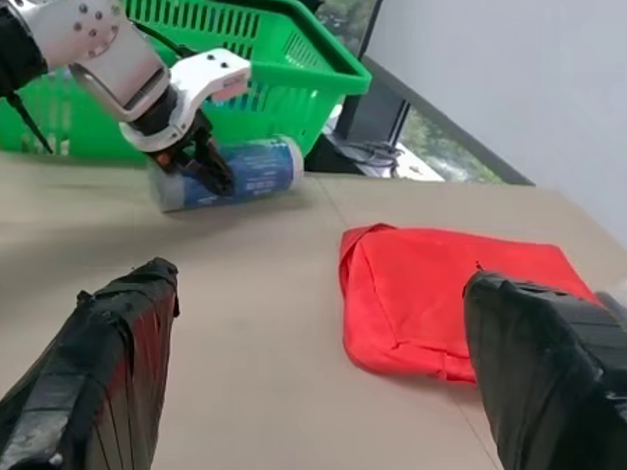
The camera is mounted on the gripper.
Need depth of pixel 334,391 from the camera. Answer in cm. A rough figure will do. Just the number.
39
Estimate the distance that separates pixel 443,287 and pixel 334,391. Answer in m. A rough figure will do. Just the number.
0.13
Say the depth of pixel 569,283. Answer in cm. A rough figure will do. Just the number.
53
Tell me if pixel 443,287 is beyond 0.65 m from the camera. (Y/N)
N
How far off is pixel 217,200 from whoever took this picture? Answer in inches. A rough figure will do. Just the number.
21
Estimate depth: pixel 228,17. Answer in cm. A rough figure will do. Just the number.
73
